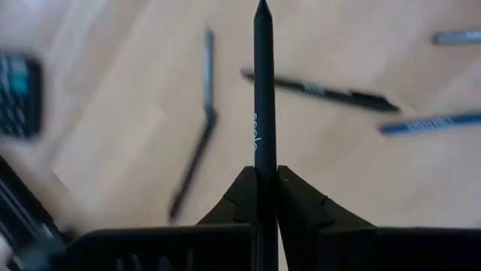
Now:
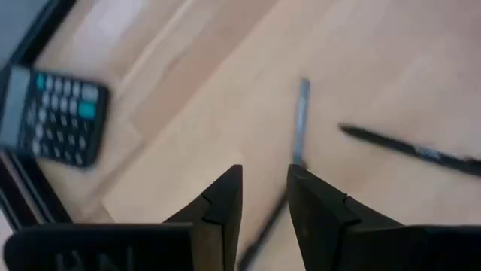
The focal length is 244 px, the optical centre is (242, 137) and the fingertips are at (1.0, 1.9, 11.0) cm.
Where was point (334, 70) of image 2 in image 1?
[234, 17]
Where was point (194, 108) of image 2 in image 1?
[117, 70]
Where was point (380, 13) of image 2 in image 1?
out of view
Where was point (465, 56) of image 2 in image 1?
out of view
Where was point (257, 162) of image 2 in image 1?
[176, 115]
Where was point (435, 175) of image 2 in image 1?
[325, 110]
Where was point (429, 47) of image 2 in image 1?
out of view
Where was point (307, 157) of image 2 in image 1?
[217, 105]
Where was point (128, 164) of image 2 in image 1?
[69, 130]
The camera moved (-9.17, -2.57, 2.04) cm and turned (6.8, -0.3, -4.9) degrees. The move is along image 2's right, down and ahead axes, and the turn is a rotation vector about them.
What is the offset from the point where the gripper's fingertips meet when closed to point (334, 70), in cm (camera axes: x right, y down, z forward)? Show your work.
Match in image 1: (234, 17)
Lens distortion: small
Corrected for the turn = (234, 17) rotated by (-6.8, 0.3, 4.9) degrees = (244, 51)
Parallax in x = 244 − 334 = -90 px
Pixels from centre = 244 − 242 = 2 px
Depth = (focal length × move right − pixels from centre × move ahead) / parallax = (244 × (-9.17) − 2 × 2.04) / (-90) = (-2237.48 − 4.08) / (-90) = -2241.56 / (-90) = 24.9 cm
Right of the camera = (x − centre x) × depth / focal length = (334 − 242) × 24.9 / 244 = 9.4 cm
Down from the camera = (y − centre y) × depth / focal length = (70 − 137) × 24.9 / 244 = -6.8 cm
Offset = (right, down, depth) − fingertips = (9.4, -6.8, 24.9) − (1.0, 1.9, 11.0) = (8.4, -8.7, 13.9) cm
Between the fingers? no
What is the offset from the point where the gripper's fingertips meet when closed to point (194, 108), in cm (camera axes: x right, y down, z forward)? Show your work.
Match in image 1: (117, 70)
Lens distortion: small
Corrected for the turn = (117, 70) rotated by (-6.8, 0.3, 4.9) degrees = (127, 90)
Parallax in x = 127 − 194 = -67 px
Pixels from centre = 127 − 242 = -115 px
Depth = (focal length × move right − pixels from centre × move ahead) / parallax = (244 × (-9.17) − (-115) × 2.04) / (-67) = (-2237.48 − (-234.6)) / (-67) = -2002.88 / (-67) = 29.9 cm
Right of the camera = (x − centre x) × depth / focal length = (194 − 242) × 29.9 / 244 = -5.9 cm
Down from the camera = (y − centre y) × depth / focal length = (108 − 137) × 29.9 / 244 = -3.6 cm
Offset = (right, down, depth) − fingertips = (-5.9, -3.6, 29.9) − (1.0, 1.9, 11.0) = (-6.9, -5.5, 18.9) cm
Between the fingers? no
